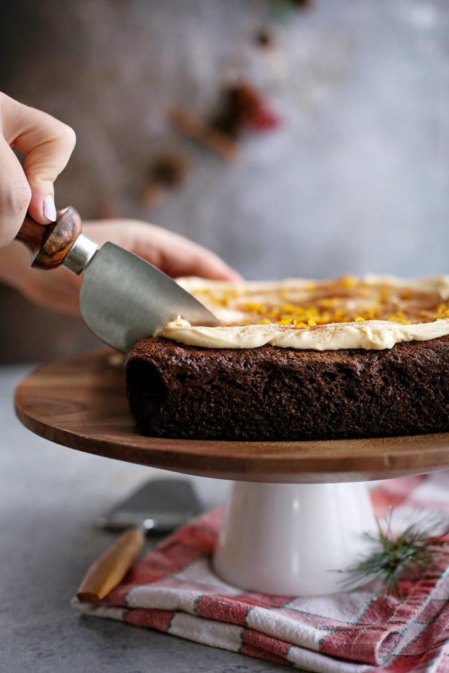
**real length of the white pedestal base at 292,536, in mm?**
93 mm or so.

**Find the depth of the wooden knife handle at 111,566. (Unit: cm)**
Around 52.8 cm.

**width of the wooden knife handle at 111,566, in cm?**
Probably around 1.8 cm.

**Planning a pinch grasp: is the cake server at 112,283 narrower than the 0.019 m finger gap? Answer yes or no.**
no

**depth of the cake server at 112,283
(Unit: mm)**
502 mm from the camera.

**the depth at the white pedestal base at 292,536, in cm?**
Estimated at 52.5 cm.

